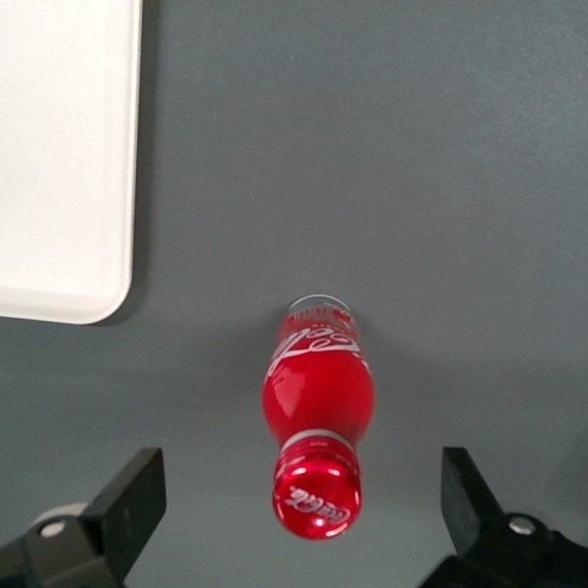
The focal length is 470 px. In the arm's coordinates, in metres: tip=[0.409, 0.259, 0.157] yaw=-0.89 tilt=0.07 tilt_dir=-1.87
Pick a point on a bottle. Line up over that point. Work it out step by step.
Bottle: pixel (317, 391)
Where the gripper would land: (298, 456)
Error right in the image ≈ 0.007 m
Error up in the image ≈ 0.009 m
Image right, in the arm's axes = (cos(yaw), sin(yaw)) = (cos(-0.89), sin(-0.89)) = (0.629, -0.777)
Image up, in the arm's axes = (-sin(yaw), cos(yaw)) = (0.777, 0.629)
Move = error right × image right + error up × image up = 0.007 × (0.629, -0.777) + 0.009 × (0.777, 0.629) = (0.011, 0.000) m
Target = tip + move = (0.409, 0.259) + (0.011, 0.000) = (0.420, 0.259) m
Length of the move = √(0.011² + 0.000²) = 0.011 m
Lined up before moving (within 0.02 m)? 0.011 < 0.02, so yes
